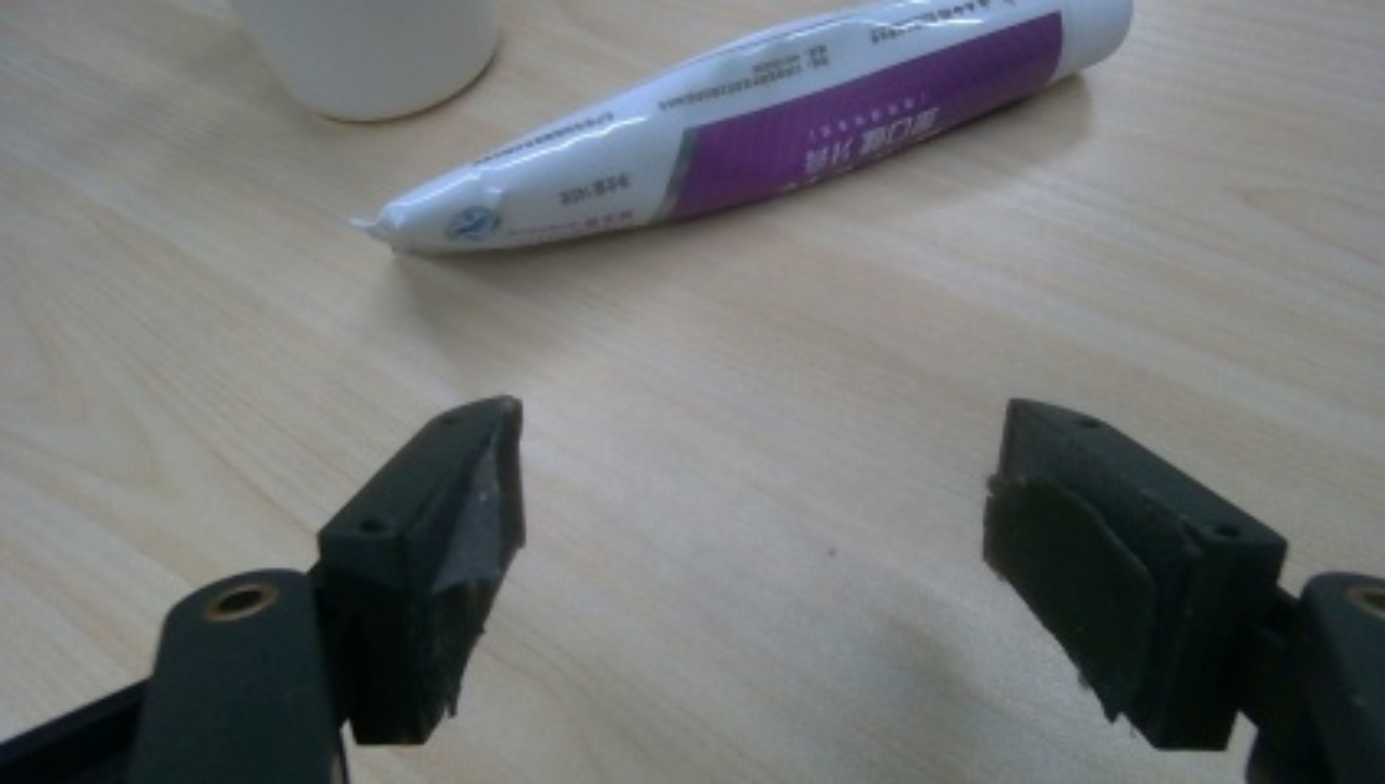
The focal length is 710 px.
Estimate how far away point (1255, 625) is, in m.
0.063
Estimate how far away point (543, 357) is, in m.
0.164
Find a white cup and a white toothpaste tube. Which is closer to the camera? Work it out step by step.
White cup: at (374, 57), depth ≈ 19.6 cm
White toothpaste tube: at (828, 89), depth ≈ 16.8 cm
Depths: 16.8 < 19.6
Closer to the camera: white toothpaste tube
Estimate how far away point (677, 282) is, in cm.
17.2
